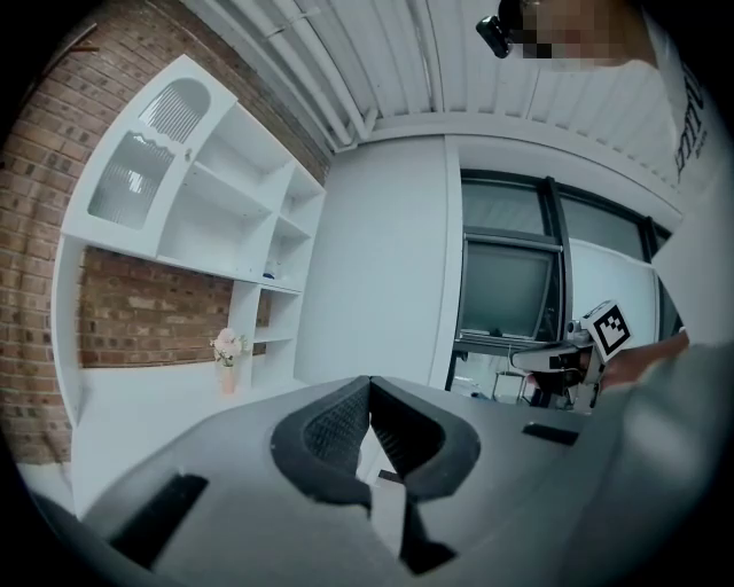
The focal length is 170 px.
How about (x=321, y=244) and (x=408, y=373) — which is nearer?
(x=408, y=373)

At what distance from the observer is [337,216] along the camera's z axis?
1315mm

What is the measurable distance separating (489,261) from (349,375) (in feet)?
4.48

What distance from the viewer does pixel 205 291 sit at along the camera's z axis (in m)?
0.67

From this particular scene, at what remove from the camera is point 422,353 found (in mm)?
976

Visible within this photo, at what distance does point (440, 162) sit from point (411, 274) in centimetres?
94.7

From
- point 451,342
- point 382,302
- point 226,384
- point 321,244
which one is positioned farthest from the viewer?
point 321,244

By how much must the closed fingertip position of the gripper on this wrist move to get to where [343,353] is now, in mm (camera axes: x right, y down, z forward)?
(-168, 356, 1031)

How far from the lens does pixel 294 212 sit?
1.01m

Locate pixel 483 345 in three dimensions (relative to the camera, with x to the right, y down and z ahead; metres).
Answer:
(0.837, 0.372, 1.081)

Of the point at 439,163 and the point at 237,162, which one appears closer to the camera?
the point at 237,162

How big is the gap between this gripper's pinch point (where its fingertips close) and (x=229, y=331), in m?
0.72

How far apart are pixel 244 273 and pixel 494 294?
162.4 centimetres

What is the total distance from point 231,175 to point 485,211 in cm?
187.1

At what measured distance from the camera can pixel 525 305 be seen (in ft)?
3.56

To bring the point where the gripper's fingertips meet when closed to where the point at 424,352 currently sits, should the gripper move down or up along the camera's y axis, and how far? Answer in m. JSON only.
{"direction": "down", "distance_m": 0.296}

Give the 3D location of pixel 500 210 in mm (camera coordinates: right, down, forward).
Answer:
(1215, -764, 1254)

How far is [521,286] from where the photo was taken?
1107 millimetres

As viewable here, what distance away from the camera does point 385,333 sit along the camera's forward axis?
1064 millimetres

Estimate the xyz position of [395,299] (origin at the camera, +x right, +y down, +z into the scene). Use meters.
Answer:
(0.177, 0.036, 1.075)

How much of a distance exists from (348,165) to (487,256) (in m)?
1.45

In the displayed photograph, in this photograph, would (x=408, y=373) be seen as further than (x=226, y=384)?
Yes

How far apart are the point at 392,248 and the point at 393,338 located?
590 millimetres

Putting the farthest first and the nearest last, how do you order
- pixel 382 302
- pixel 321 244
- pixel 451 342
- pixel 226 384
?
1. pixel 321 244
2. pixel 382 302
3. pixel 451 342
4. pixel 226 384

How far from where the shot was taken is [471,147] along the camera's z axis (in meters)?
1.07

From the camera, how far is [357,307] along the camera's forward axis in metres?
1.15

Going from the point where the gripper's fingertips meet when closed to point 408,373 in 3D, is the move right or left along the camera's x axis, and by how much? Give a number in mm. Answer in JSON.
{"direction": "right", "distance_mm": 247}
